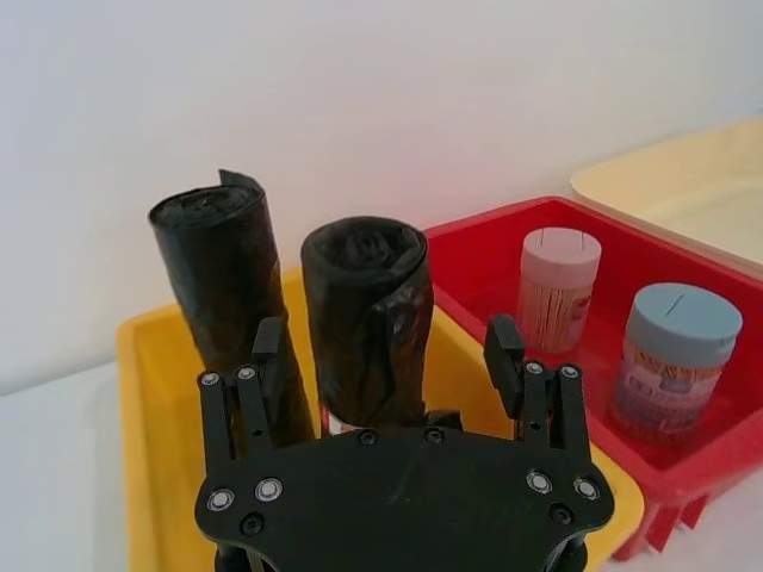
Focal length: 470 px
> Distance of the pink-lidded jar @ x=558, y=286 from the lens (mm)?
The camera is separated from the pink-lidded jar @ x=558, y=286 by 306 mm.
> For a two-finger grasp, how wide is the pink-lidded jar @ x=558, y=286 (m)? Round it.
A gripper closing on the pink-lidded jar @ x=558, y=286 needs an opening of about 0.05 m.
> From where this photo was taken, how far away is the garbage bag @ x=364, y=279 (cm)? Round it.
The z-distance from the camera to the garbage bag @ x=364, y=279 is 14 cm.
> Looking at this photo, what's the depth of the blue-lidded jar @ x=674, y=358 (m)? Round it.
From the lens, the blue-lidded jar @ x=674, y=358 is about 0.24 m away.
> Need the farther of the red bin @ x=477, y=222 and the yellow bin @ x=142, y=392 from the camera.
Seen from the camera, of the red bin @ x=477, y=222 and the yellow bin @ x=142, y=392 the further one is the red bin.
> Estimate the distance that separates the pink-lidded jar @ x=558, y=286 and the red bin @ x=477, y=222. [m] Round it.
distance from the pink-lidded jar @ x=558, y=286 to the red bin @ x=477, y=222 is roughly 0.10 m
